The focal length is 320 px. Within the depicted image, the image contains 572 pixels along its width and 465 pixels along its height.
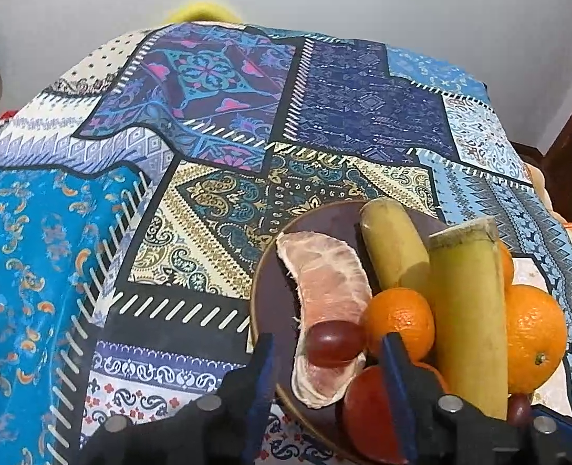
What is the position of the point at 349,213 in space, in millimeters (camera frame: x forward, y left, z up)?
(222, -43, 13)

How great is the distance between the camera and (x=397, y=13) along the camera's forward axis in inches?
39.34

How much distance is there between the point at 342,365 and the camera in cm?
13.5

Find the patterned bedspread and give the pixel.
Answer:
(42, 289)

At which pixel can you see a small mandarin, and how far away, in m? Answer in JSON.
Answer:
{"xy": [398, 320], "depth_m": 0.129}

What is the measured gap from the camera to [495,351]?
0.110m

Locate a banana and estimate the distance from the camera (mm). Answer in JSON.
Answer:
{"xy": [394, 247], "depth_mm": 185}

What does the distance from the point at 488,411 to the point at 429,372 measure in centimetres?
5.9

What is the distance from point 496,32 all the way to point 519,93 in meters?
0.462

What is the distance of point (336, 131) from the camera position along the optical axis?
33.0 cm

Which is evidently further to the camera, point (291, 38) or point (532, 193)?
point (291, 38)

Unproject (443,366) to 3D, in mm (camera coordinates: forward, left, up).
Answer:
(121, -68, -58)

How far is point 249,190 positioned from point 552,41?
188.9 centimetres

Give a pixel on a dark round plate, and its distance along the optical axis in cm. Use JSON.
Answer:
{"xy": [278, 289], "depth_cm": 17.0}

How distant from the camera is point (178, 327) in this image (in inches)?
6.39

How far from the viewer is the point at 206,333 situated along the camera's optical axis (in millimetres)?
163

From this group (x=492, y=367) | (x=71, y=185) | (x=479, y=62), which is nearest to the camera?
(x=492, y=367)

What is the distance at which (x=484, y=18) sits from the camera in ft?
3.260

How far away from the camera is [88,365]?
138 mm

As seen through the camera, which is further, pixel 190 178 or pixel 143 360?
pixel 190 178

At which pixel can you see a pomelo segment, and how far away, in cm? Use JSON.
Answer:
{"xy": [331, 289], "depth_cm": 16.5}

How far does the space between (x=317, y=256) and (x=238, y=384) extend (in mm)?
103

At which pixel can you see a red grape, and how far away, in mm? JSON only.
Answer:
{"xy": [335, 341], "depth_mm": 133}
